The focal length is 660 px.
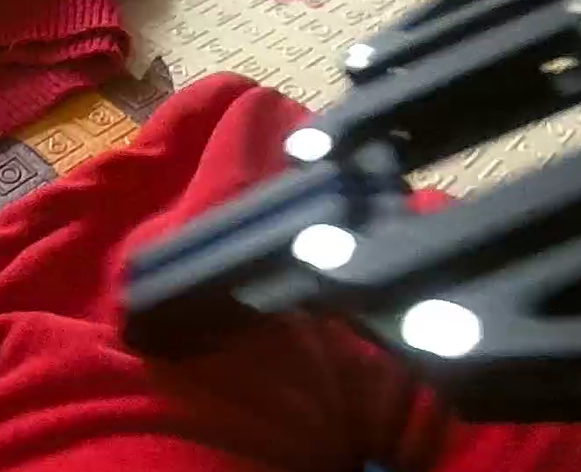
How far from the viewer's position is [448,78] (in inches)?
4.82

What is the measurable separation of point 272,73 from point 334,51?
0.04 meters

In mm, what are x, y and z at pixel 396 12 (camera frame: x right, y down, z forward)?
(64, -126, 355)

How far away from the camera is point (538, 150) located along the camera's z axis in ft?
0.94

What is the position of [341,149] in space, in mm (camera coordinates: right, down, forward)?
(10, -17, 125)

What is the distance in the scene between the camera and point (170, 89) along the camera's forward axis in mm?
301

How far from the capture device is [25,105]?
282 millimetres

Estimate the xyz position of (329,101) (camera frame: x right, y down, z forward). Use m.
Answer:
(0.019, -0.062, 0.299)

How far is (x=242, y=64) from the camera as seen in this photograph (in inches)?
12.42

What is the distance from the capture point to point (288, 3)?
35.5 cm

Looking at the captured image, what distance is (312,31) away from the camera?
0.34 metres

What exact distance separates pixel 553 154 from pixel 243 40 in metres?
0.16

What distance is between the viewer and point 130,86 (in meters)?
0.30

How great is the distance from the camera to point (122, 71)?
0.31 metres
